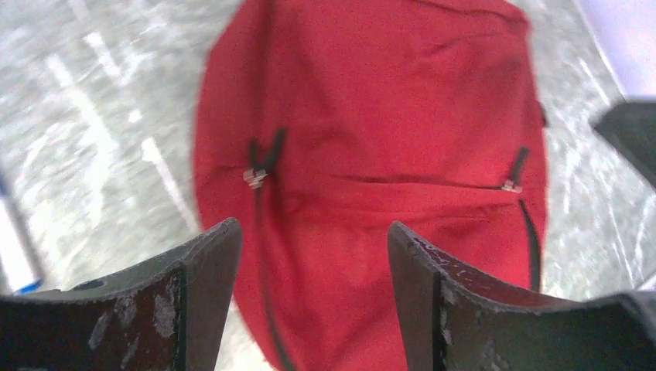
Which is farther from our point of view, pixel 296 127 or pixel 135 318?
pixel 296 127

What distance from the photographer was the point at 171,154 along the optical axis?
0.318m

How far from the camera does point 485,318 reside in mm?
58

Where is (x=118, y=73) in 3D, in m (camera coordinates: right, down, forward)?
(-0.198, -0.109, 0.315)

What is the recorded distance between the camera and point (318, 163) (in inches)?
11.23

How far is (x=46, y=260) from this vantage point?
0.923 ft

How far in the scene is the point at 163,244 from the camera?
306 millimetres

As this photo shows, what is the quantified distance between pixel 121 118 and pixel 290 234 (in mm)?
193

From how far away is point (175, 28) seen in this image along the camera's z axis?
33.3cm

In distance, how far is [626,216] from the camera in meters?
0.457

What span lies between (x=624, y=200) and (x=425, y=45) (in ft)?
1.248

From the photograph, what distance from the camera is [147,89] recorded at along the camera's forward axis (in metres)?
0.319

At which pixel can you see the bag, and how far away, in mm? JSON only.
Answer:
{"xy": [371, 147], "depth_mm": 292}

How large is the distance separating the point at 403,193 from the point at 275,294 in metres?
0.142

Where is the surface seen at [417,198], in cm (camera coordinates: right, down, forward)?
(8.2, 1.0, 30.2)

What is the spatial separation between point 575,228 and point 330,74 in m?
0.385

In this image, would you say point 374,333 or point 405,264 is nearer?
point 405,264
